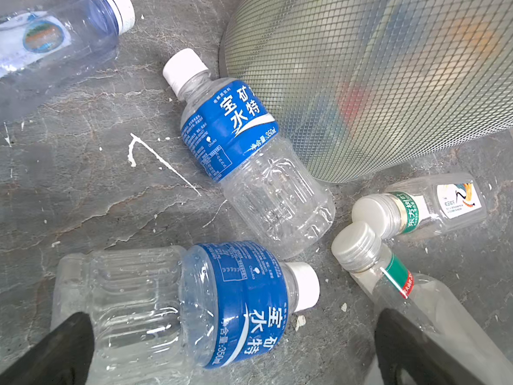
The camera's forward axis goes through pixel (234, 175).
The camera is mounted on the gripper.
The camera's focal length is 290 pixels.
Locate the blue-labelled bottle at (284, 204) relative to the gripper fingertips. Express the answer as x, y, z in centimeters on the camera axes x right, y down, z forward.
[3.4, -2.6, 10.7]
